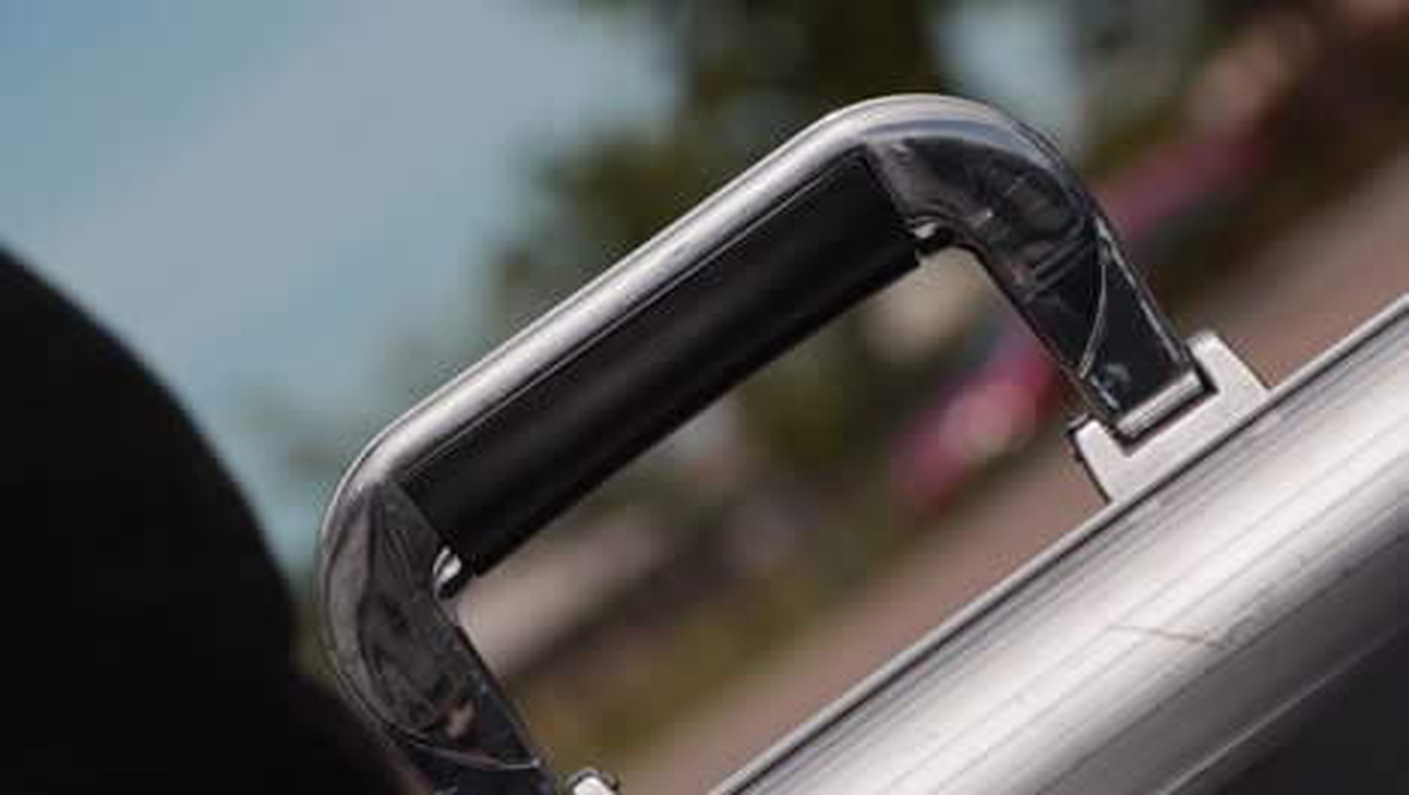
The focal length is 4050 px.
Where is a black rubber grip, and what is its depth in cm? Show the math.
Position in the image: (660, 365)
Edges: (438, 528), (889, 203)
Span in pixels = sqrt((889 - 438)^2 + (528 - 203)^2) = 556 px
Real span ≈ 8.7 cm
Distance from the camera = focal length * real span / span in pixels = 4050 * 8.7 / 556 = 63.4 cm
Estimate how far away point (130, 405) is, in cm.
66.1
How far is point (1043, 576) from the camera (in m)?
0.63
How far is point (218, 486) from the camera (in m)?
0.66
